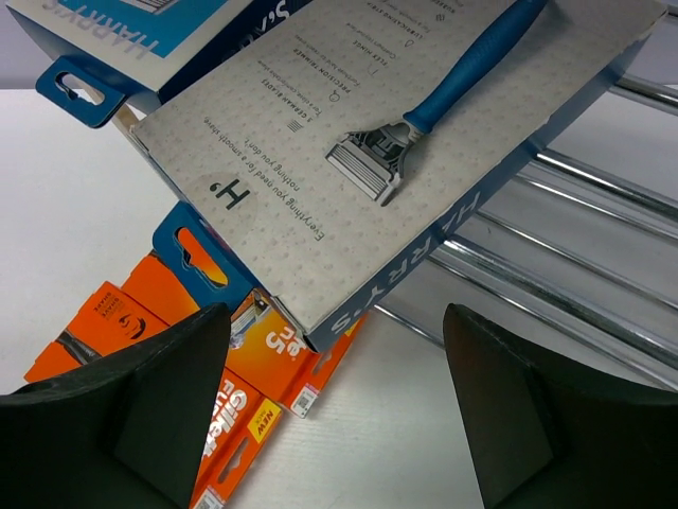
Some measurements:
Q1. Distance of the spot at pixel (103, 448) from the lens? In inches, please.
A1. Its depth is about 2.8 inches.

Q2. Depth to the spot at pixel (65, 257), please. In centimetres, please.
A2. 40.7 centimetres, roughly.

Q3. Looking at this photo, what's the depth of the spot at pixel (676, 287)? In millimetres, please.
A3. It's 337 millimetres away.

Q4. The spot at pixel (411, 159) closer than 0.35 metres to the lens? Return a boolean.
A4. True

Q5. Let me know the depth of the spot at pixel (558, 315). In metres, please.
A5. About 0.341 metres.

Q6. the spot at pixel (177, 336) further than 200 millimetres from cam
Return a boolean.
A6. False

